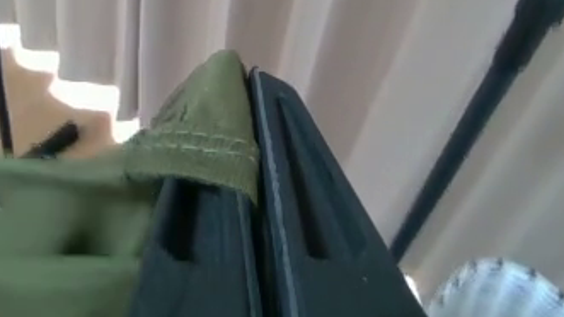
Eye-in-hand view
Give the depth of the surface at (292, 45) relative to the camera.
0.915 m
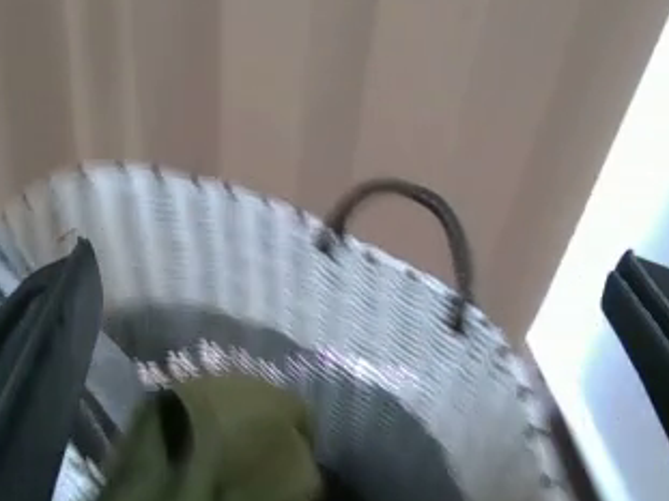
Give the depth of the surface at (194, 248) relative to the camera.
0.624 m
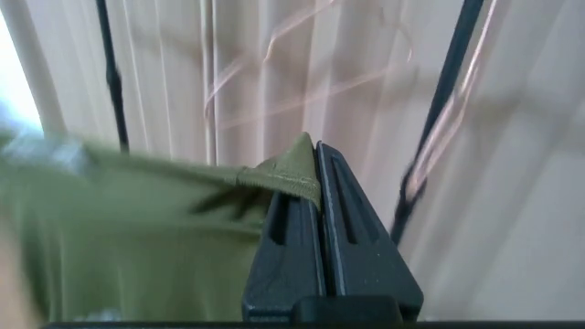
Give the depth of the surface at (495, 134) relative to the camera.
0.610 m
